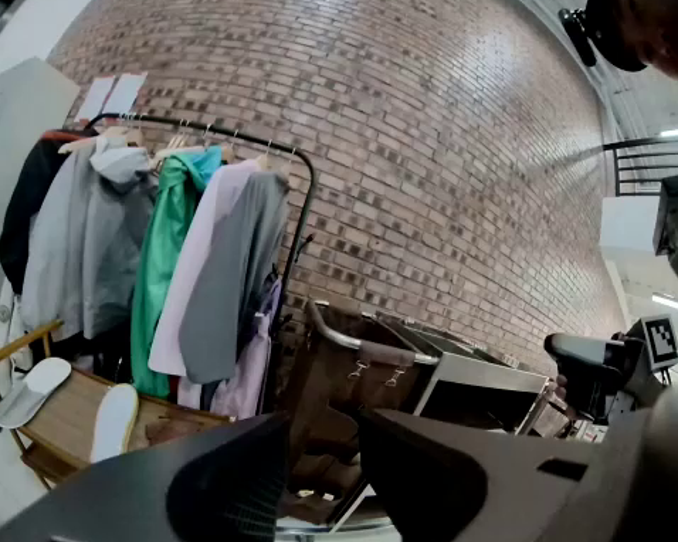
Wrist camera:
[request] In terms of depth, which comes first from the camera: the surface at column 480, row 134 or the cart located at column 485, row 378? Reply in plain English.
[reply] Between the surface at column 480, row 134 and the cart located at column 485, row 378, the lens is nearest to the cart located at column 485, row 378.
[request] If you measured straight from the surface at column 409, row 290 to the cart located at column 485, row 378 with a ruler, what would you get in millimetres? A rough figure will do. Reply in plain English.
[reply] The Euclidean distance from the surface at column 409, row 290 to the cart located at column 485, row 378 measures 550 millimetres.
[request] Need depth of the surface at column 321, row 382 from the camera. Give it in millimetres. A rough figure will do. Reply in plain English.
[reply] Looking through the camera, the surface at column 321, row 382 is about 479 millimetres away.
